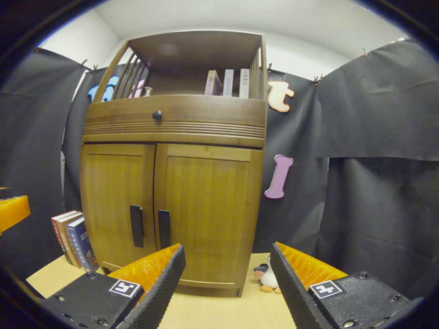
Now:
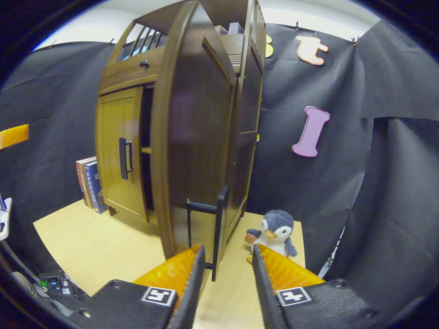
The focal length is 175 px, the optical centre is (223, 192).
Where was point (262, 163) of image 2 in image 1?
hidden
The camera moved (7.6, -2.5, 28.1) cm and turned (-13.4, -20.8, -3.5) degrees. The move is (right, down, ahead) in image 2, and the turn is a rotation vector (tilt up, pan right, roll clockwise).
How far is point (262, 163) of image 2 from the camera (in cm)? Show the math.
Same point in image 1: hidden, so can't triangulate
Estimated depth ≈ 88.3 cm
